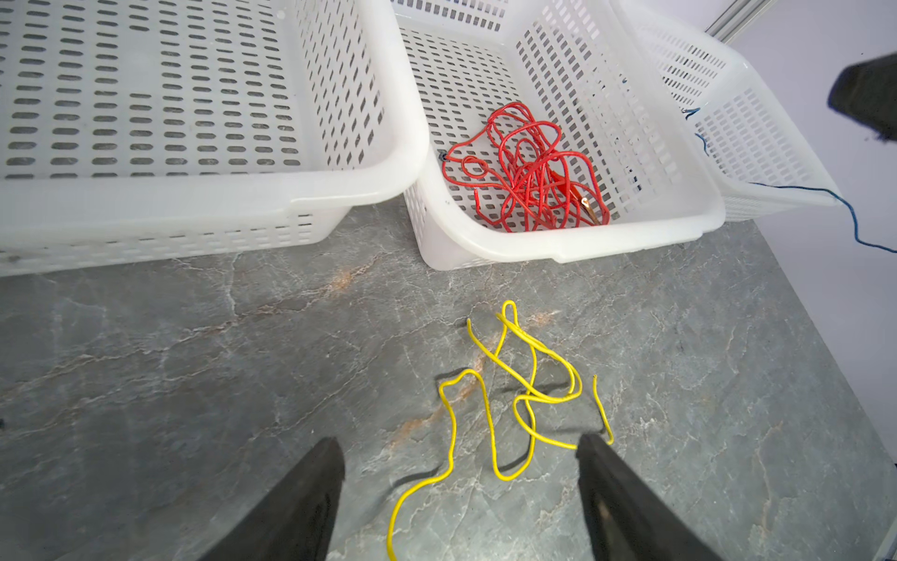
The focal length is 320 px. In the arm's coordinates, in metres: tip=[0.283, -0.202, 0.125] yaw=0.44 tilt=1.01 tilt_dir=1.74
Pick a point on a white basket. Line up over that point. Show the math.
White basket: at (201, 94)
Where the gripper would land: (374, 458)
Error right in the image ≈ -0.143 m
Error up in the image ≈ 0.203 m
Image right, in the arm's axes = (cos(yaw), sin(yaw)) = (cos(0.44), sin(0.44)) = (0.905, 0.426)
Image up, in the arm's axes = (-sin(yaw), cos(yaw)) = (-0.426, 0.905)
Move = error right · image right + error up · image up = -0.143 · (0.905, 0.426) + 0.203 · (-0.426, 0.905) = (-0.216, 0.123) m
Target = tip + move = (0.283, -0.202) + (-0.216, 0.123) = (0.067, -0.079) m
Distance to move = √((-0.216)² + 0.123²) = 0.249 m
Already lined up (within 0.02 m)? 0.249 ≥ 0.02, so no
